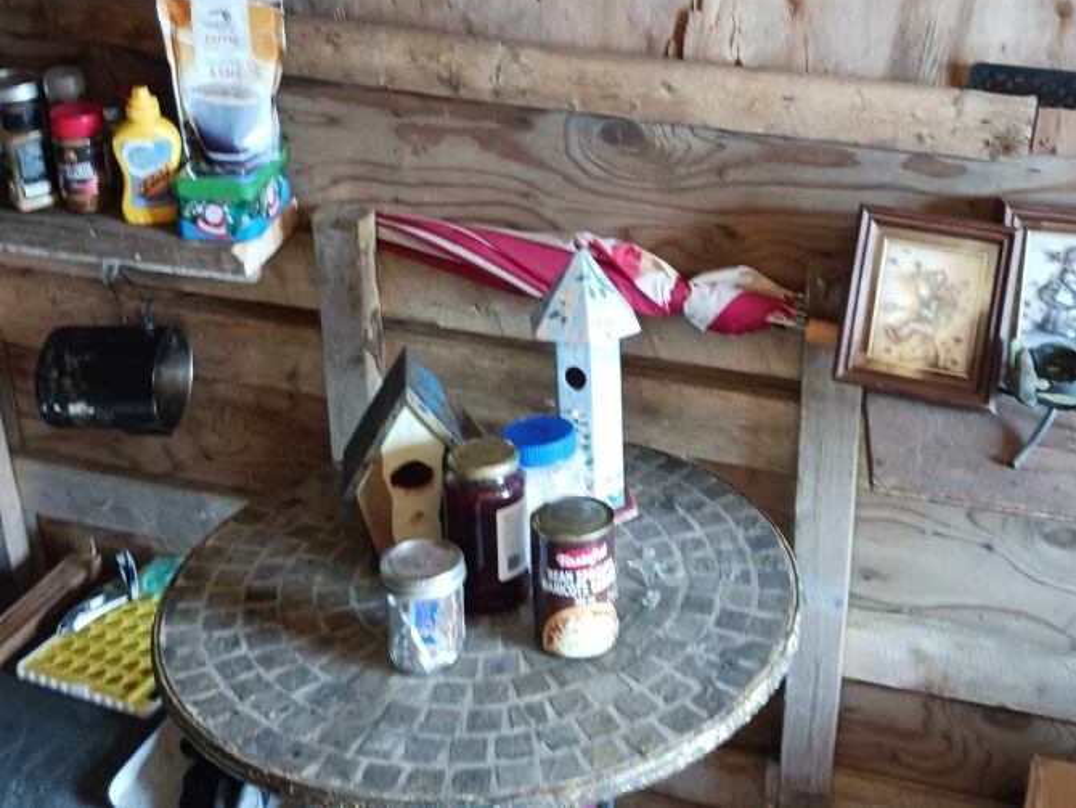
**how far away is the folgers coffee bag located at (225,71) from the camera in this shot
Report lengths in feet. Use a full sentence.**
The photo places the folgers coffee bag located at (225,71) at a depth of 8.2 feet.

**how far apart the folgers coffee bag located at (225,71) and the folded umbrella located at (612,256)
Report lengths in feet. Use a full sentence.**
The direct distance between the folgers coffee bag located at (225,71) and the folded umbrella located at (612,256) works out to 1.8 feet.

